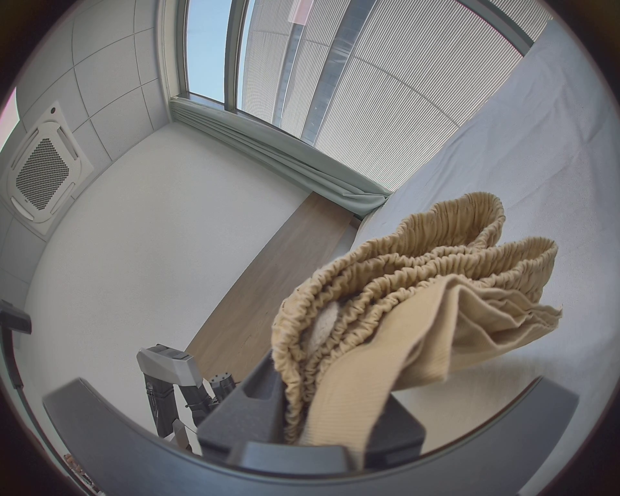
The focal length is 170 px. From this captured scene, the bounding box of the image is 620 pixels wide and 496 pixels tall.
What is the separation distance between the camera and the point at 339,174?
1.114m

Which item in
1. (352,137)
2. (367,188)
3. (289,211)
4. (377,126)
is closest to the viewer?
(377,126)

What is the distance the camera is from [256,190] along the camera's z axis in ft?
4.135

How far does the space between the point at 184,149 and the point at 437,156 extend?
1968mm

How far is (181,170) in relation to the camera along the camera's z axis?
1.140 m

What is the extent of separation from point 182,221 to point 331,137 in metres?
1.193

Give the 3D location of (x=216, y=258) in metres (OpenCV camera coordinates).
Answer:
(-0.585, 0.063, 0.975)

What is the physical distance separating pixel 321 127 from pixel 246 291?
118.2 cm

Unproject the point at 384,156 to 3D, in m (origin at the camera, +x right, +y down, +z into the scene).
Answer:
(0.489, -0.593, 0.941)

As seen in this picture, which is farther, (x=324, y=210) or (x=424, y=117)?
(x=324, y=210)

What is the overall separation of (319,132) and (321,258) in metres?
0.890

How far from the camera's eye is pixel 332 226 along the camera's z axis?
4.096 feet

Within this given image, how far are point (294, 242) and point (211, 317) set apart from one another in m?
0.686

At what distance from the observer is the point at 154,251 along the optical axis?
0.861 meters

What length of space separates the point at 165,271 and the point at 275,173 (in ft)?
3.723

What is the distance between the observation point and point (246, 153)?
54.24 inches

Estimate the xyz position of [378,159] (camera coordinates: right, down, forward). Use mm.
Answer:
(459, -586, 975)

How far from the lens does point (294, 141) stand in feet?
3.514

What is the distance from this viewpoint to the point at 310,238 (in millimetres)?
1163

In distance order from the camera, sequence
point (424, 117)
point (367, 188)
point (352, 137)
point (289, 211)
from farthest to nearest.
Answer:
1. point (289, 211)
2. point (367, 188)
3. point (352, 137)
4. point (424, 117)

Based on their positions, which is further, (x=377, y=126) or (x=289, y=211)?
(x=289, y=211)

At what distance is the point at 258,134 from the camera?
1111mm

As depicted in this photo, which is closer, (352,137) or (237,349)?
(237,349)
